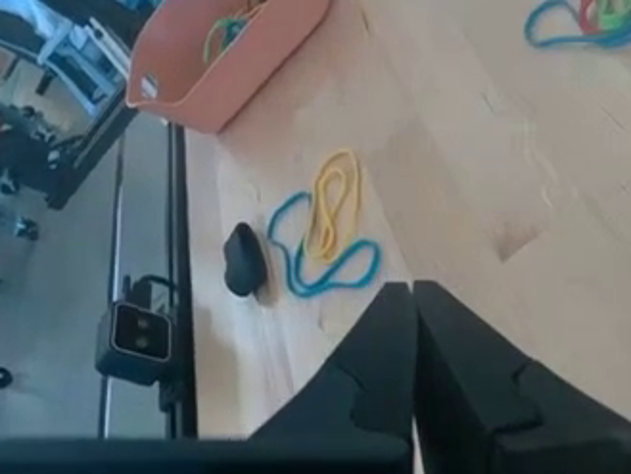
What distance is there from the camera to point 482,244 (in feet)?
0.958

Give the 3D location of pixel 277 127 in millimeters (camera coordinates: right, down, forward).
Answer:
(-30, -88, 501)

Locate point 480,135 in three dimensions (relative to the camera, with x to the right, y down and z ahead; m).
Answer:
(0.087, -0.054, 0.322)

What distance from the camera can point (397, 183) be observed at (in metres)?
0.359

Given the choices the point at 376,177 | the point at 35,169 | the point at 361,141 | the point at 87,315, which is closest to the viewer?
the point at 376,177

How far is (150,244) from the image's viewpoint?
0.595 metres

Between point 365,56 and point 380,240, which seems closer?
point 380,240

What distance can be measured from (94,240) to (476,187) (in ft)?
11.041

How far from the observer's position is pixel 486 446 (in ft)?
0.207

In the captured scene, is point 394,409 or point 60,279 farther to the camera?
point 60,279

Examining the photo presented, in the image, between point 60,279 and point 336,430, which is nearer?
point 336,430

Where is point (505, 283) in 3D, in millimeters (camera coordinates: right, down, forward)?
(85, 20, 273)

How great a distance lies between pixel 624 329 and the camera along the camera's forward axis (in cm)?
22.4

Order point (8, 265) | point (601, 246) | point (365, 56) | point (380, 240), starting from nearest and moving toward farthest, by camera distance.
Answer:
point (601, 246), point (380, 240), point (365, 56), point (8, 265)

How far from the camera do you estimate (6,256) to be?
14.411 feet

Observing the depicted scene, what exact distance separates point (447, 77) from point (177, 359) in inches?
10.52

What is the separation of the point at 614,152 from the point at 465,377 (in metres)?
0.222

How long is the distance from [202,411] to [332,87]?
0.808 ft

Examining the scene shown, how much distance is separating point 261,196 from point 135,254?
0.200m

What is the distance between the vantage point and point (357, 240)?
0.366 meters

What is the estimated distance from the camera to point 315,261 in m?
0.389

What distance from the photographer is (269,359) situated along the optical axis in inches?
15.08

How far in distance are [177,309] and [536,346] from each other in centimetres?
30.5
